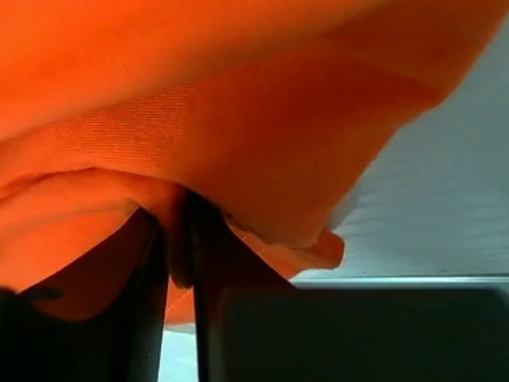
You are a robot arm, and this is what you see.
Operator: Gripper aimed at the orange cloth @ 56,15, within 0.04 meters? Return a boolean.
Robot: false
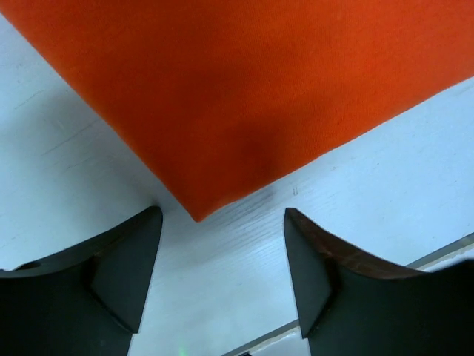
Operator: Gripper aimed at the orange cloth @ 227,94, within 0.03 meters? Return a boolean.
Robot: false
